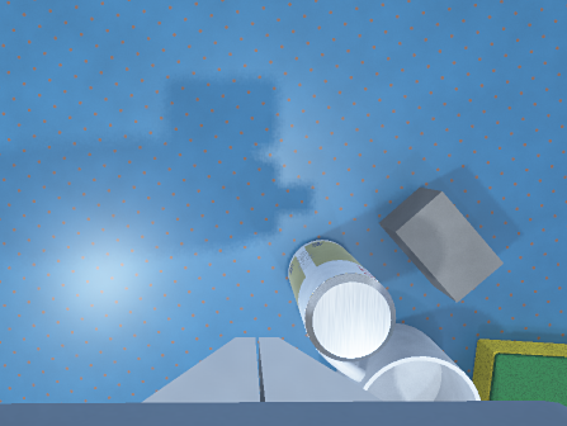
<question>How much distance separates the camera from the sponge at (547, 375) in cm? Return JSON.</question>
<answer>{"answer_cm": 42.5}</answer>
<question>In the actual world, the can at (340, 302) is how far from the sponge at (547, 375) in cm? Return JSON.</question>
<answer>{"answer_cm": 21.8}</answer>
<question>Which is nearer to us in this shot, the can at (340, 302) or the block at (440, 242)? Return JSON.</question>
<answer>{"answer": "can"}</answer>
